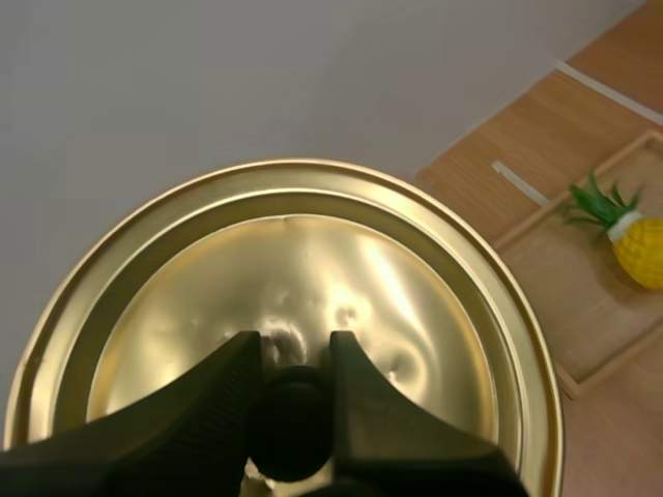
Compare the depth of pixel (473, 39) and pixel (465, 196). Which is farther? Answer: pixel (465, 196)
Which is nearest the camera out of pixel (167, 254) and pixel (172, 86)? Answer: pixel (167, 254)
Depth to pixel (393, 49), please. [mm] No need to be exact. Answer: 351mm
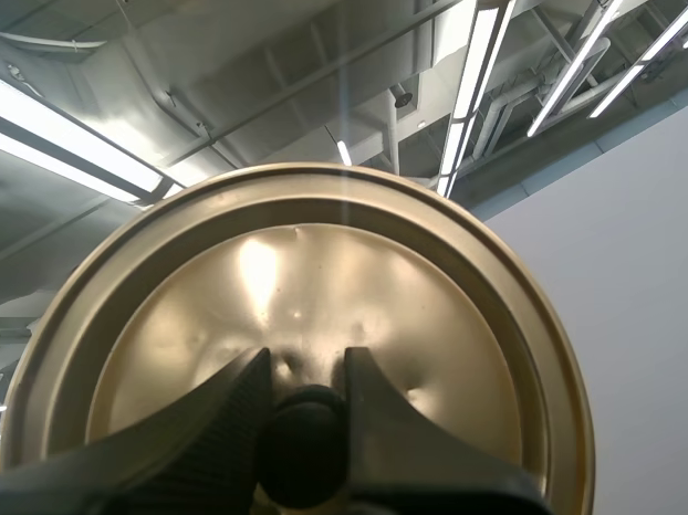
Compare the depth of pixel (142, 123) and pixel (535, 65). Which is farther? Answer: pixel (535, 65)
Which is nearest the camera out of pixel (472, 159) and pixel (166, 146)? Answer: pixel (166, 146)
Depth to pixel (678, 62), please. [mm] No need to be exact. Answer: 3305mm
